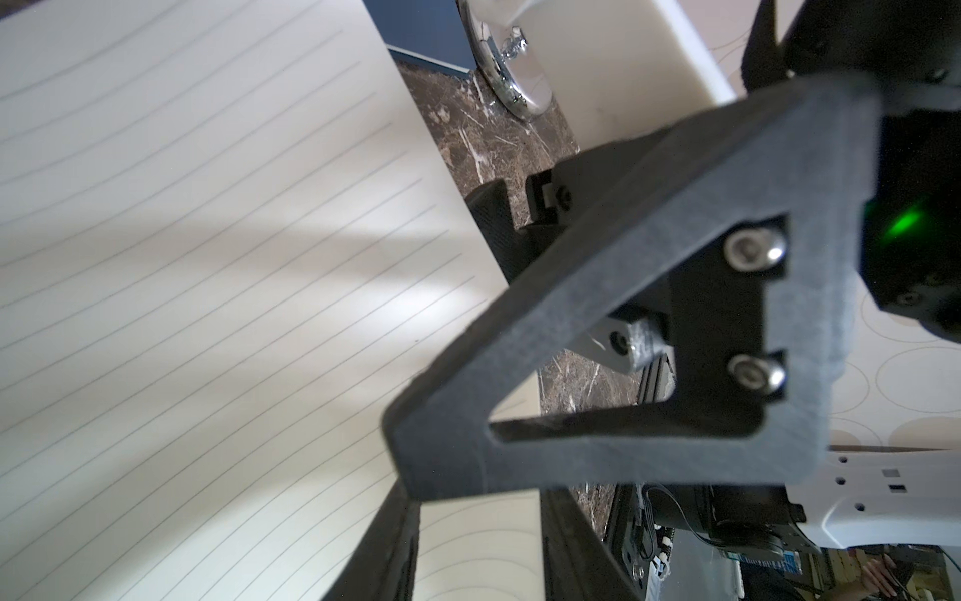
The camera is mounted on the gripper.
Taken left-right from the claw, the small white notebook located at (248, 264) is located 9 cm left.
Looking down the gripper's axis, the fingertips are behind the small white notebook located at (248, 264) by 6 cm.
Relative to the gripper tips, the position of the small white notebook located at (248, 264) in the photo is higher.
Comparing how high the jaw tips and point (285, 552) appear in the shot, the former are higher.
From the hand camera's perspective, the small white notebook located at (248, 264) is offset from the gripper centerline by 4 cm up.
